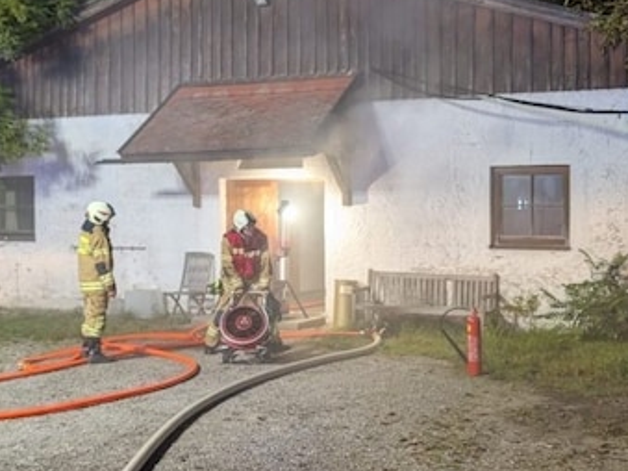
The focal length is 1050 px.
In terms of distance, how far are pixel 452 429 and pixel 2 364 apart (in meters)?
5.54

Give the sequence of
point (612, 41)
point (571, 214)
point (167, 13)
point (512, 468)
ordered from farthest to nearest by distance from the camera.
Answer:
point (167, 13), point (571, 214), point (612, 41), point (512, 468)

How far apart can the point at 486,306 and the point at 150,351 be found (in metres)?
4.44

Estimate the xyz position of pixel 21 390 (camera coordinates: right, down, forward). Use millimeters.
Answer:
(-2809, 1484, 9926)

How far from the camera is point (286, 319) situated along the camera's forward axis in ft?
46.9

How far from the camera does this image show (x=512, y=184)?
13.7 meters

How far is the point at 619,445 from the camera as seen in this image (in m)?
7.83

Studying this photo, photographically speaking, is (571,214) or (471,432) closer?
(471,432)

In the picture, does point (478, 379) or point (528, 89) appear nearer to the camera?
point (478, 379)

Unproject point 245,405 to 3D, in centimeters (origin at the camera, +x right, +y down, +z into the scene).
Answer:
(-61, 149, 922)

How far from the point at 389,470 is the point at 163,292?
8848 mm

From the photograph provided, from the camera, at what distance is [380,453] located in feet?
24.7

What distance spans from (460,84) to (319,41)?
7.13 ft

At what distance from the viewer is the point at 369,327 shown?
1383 cm

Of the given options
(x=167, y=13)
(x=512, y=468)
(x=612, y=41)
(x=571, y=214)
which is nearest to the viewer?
(x=512, y=468)

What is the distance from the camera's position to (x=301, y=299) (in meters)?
16.2

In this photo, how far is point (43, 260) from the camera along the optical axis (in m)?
16.3

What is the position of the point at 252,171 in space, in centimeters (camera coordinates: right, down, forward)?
(-89, -92, 1508)

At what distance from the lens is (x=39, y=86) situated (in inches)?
648

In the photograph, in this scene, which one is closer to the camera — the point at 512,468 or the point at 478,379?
the point at 512,468

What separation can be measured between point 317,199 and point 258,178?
72.6 inches

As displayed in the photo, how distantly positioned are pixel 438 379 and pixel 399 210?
399 cm

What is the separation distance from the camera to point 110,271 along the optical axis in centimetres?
1125
